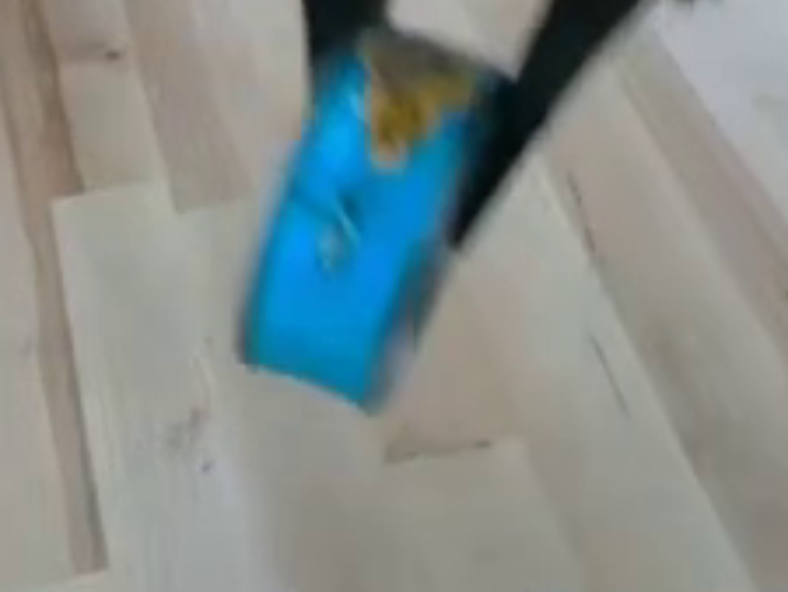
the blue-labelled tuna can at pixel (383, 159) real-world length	7.3 centimeters
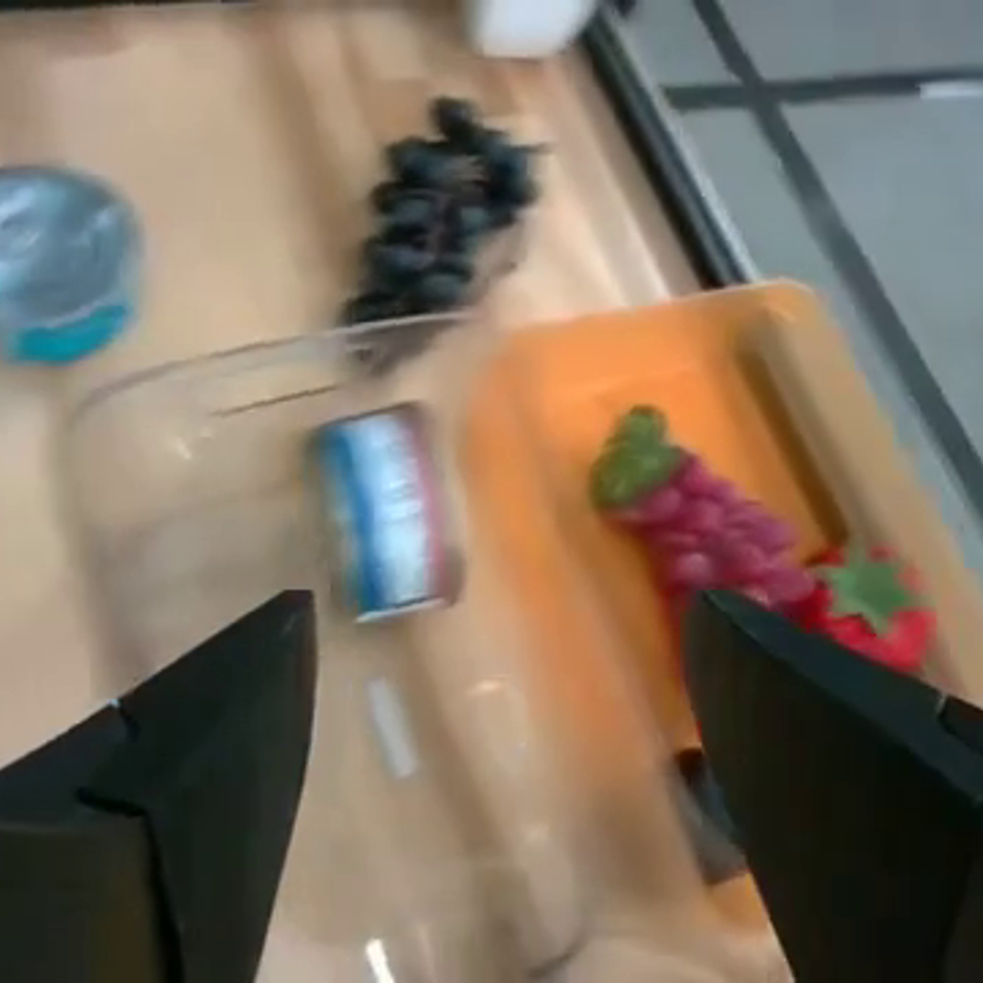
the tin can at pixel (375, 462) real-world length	7.7 centimeters
